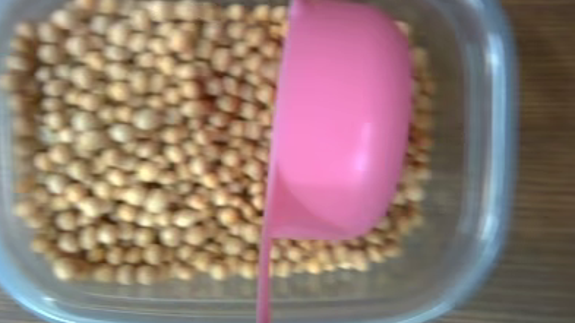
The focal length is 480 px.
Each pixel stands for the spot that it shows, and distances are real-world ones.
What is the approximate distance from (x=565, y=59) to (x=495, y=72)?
0.033 meters

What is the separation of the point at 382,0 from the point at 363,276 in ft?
0.389

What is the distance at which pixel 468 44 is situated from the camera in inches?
8.14

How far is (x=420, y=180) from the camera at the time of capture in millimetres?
208

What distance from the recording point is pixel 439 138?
21.0cm

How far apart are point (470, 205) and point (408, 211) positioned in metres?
0.027

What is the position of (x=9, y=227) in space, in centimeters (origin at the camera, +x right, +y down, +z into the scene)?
(-12.3, 2.9, 20.1)

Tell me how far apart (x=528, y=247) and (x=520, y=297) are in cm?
2.3

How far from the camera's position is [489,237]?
0.686ft

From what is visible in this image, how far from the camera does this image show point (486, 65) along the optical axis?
206mm

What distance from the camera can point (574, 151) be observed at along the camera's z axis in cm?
21.2

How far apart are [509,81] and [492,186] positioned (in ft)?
0.147

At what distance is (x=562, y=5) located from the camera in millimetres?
211

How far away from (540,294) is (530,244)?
0.076 ft

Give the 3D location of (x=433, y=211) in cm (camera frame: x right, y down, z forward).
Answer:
(6.4, 2.2, 21.0)

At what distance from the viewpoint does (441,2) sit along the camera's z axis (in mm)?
205

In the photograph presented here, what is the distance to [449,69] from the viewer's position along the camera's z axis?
0.209m

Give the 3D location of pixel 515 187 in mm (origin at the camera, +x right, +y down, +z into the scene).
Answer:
(100, 12, 212)
